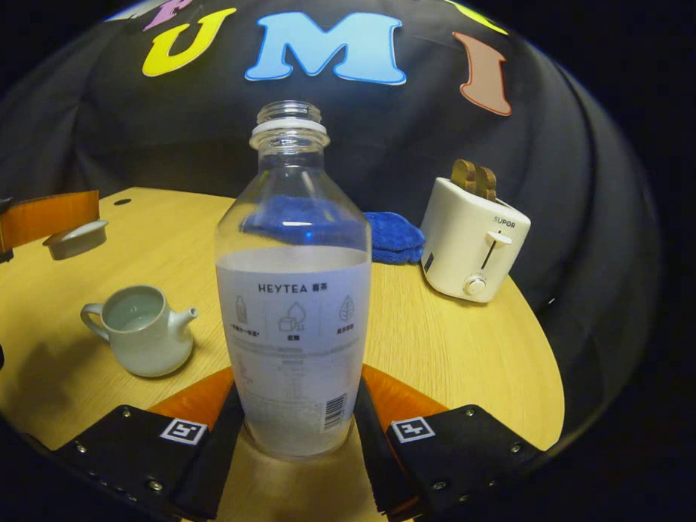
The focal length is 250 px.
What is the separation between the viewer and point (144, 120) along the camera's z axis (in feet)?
1.19

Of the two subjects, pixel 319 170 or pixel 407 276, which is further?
pixel 407 276

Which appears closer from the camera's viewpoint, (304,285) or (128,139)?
(304,285)

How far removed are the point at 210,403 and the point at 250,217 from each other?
0.321 ft

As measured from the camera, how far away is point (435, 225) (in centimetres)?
33.5

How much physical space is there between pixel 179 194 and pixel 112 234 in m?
0.25

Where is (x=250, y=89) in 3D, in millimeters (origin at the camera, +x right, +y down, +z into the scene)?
(-175, -413, 346)

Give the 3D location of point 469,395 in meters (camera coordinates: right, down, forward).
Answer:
(0.128, 0.142, 0.175)

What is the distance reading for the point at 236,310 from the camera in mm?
73

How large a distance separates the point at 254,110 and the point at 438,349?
55.3 cm

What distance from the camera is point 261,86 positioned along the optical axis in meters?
0.34

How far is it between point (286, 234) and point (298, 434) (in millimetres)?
101

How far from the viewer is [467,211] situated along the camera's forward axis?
25.2 cm

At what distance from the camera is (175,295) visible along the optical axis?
0.705 ft

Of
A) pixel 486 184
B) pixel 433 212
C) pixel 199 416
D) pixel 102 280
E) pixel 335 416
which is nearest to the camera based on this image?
pixel 199 416

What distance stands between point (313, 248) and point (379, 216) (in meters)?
0.40

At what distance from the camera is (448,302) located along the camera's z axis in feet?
0.98

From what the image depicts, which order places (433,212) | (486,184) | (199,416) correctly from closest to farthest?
(199,416) → (486,184) → (433,212)

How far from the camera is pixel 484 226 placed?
0.25 metres

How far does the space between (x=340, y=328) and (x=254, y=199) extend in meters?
0.06

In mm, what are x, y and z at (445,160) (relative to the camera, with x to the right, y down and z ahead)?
(198, -215, 398)

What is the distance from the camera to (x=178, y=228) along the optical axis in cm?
34.2

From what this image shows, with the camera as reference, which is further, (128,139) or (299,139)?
(128,139)
